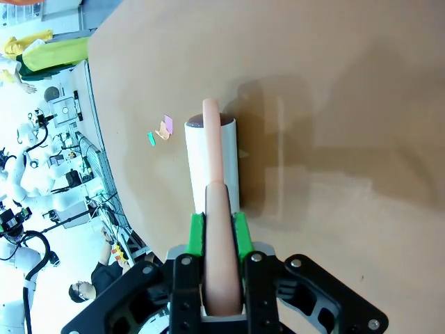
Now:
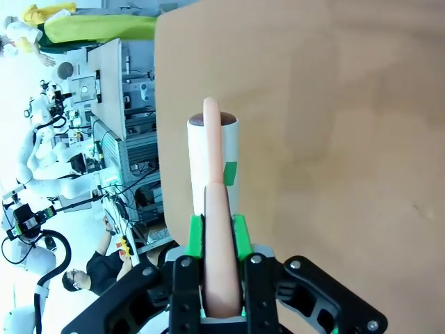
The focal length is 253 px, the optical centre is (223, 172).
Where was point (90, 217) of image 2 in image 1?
[89, 230]
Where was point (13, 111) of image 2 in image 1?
[8, 140]
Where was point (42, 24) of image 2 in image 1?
[21, 55]
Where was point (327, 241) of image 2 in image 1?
[186, 196]
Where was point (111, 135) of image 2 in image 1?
[92, 148]
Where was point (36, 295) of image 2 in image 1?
[24, 288]
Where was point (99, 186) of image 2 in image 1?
[86, 196]
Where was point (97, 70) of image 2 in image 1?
[75, 91]
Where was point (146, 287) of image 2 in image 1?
on the gripper
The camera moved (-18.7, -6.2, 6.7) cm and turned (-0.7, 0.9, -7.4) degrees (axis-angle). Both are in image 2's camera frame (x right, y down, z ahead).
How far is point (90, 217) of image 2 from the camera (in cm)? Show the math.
In image 1: (89, 230)
Lens distortion: too large to triangulate
Depth: about 327.0 cm
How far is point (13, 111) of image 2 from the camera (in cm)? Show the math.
In image 1: (8, 140)
Lens distortion: too large to triangulate
Depth: about 301.6 cm
